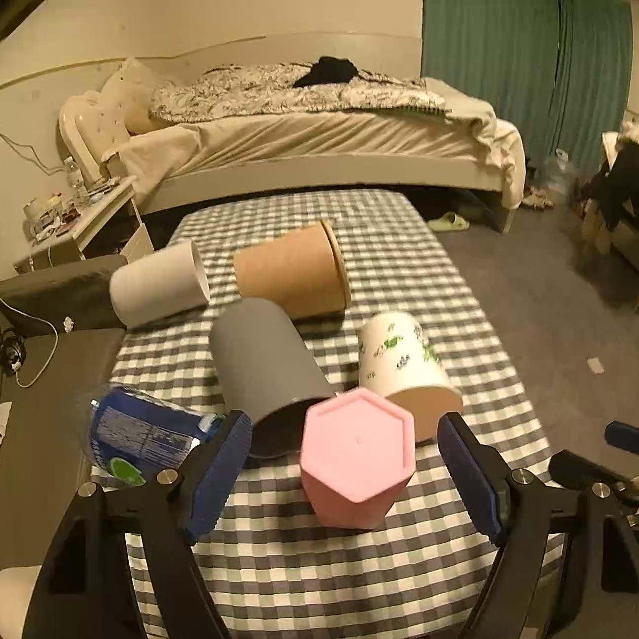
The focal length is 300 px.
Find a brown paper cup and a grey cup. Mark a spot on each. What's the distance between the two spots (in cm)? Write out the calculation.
Brown paper cup: at (299, 271), depth ≈ 23.2 cm
Grey cup: at (271, 378), depth ≈ 17.0 cm
Gap in the image plane ≈ 7.5 cm
Depth gap = 23.2 - 17.0 = 6.2 cm
Total distance = √(gap in the image plane² + depth gap²) = √(7.5² + 6.2²) = 9.7 cm
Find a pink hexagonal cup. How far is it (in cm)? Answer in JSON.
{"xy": [359, 438], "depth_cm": 12.1}
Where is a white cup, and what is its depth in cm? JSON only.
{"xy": [399, 367], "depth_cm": 17.9}
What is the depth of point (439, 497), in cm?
18.2
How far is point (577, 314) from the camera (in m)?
1.033
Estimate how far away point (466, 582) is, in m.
0.138
